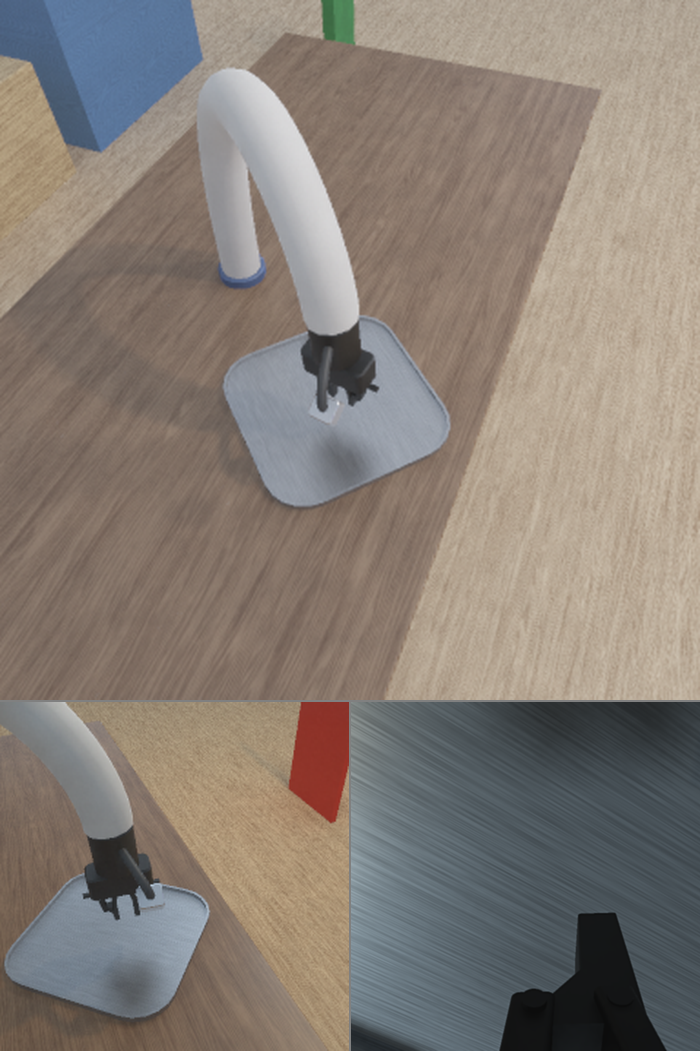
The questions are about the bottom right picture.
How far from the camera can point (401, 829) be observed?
0.581ft

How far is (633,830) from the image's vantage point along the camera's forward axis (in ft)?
0.583

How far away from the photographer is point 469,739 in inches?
6.33

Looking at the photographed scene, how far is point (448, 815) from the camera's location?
0.572ft

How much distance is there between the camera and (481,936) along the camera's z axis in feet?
0.663

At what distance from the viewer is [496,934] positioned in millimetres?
202

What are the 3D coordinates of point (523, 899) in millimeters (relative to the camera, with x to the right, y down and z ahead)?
(-1, 8, 193)

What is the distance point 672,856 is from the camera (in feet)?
0.601

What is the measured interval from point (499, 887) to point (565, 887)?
0.074ft

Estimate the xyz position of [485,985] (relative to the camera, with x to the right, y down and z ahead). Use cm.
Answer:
(-1.6, 4.3, 21.6)

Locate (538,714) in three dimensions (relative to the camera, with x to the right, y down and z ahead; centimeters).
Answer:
(0.4, -4.6, 15.7)

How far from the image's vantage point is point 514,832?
17.8 cm

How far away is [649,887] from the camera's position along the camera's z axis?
190mm
